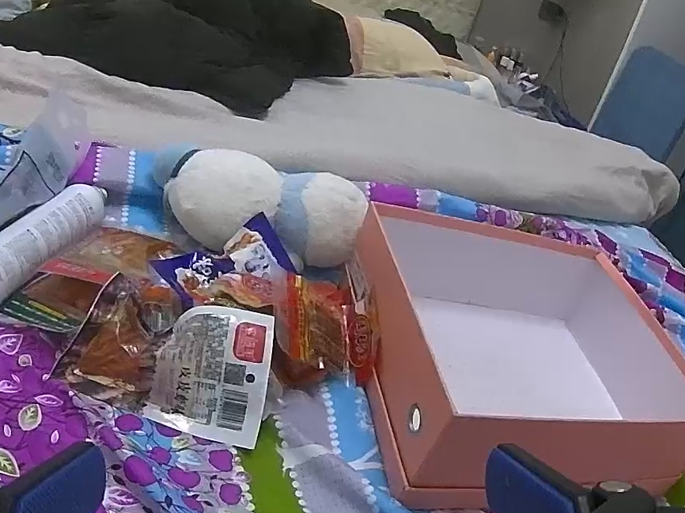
Going straight from the white barcode packet at column 216, row 372 to the plush toy at column 259, row 206 covers 23.2 centimetres.
Going straight from the grey duvet at column 299, row 123 to the white spray can at column 26, row 250 covers 52.3 centimetres.
The white barcode packet at column 216, row 372 is roughly 9.3 centimetres across.
From the viewpoint of this photo, the white spray can at column 26, row 250 is 54.5 centimetres away.
The z-distance from the camera to the white barcode packet at column 216, row 372 is 48.8 centimetres.
